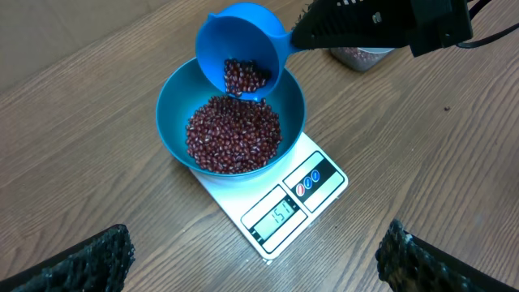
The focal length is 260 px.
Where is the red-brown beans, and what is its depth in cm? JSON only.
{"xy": [233, 138], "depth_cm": 32.6}
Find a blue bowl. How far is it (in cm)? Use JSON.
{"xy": [171, 122], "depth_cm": 31.5}
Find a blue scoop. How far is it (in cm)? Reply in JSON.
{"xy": [244, 49], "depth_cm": 24.8}
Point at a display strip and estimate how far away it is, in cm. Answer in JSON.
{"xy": [280, 214], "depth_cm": 32.8}
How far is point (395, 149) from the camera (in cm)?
39.1
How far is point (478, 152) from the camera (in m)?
0.392
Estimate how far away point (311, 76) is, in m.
0.446
